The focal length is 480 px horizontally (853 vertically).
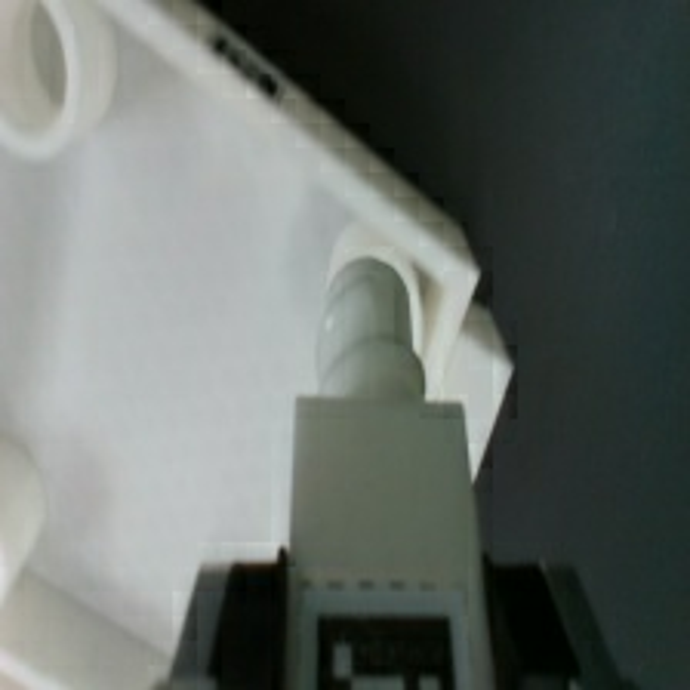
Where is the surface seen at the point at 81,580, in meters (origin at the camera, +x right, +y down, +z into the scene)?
(-0.113, 0.057, 0.206)

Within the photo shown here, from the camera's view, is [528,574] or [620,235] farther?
[620,235]

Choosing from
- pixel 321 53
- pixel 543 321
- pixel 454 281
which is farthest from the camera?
pixel 543 321

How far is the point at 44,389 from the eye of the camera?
7.37 inches

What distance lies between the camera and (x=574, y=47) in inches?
6.63

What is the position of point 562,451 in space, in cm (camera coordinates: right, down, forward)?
(8.8, 2.6, 20.2)

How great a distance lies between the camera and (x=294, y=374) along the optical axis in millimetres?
188

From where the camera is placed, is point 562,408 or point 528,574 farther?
point 562,408

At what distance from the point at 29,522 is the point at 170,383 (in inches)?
2.35

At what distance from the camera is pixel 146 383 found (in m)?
0.188

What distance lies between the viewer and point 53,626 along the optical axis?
0.196 m

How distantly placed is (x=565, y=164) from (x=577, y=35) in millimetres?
25

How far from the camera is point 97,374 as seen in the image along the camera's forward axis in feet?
0.613

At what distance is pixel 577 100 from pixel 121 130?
0.159 m

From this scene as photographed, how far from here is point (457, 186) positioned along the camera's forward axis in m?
0.178

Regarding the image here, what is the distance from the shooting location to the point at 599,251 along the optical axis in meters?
0.185

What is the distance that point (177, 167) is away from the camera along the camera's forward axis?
171 millimetres

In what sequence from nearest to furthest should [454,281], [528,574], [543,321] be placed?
[528,574]
[454,281]
[543,321]

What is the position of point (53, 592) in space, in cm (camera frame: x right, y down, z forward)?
(-12.4, 6.0, 20.4)

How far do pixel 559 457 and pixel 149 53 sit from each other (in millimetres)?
178

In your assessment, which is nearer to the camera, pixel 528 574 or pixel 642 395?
pixel 528 574
